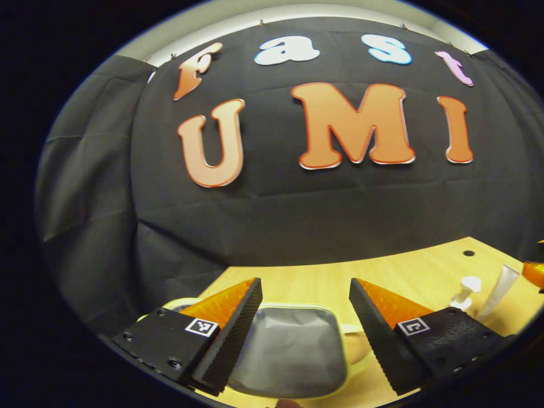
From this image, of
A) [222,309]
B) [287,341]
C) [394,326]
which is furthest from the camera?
[287,341]

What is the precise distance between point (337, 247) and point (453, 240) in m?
0.550

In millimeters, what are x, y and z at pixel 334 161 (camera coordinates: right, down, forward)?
(185, -148, 507)

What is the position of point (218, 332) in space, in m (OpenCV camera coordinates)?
(-0.032, 0.075, 0.069)

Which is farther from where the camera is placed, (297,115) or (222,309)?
(297,115)

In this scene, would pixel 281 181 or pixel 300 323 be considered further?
pixel 281 181

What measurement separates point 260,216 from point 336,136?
0.387 metres

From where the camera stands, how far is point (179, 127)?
580mm

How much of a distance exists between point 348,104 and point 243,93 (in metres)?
0.346

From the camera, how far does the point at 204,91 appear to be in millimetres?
527

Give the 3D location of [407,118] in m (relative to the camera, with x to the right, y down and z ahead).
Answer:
(0.420, -0.324, 0.401)

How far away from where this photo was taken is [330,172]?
0.522 meters

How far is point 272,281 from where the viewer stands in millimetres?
575

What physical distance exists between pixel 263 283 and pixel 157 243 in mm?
585

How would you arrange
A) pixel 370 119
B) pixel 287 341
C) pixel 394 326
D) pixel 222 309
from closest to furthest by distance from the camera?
1. pixel 394 326
2. pixel 222 309
3. pixel 287 341
4. pixel 370 119

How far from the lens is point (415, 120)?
1.297 feet

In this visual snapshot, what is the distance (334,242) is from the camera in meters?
0.591

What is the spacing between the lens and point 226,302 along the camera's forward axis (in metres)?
0.105

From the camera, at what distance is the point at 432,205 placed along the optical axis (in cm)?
46.4

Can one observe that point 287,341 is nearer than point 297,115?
Yes

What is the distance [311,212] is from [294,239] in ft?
0.426

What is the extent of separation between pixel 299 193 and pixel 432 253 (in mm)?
588

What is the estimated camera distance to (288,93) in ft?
1.562
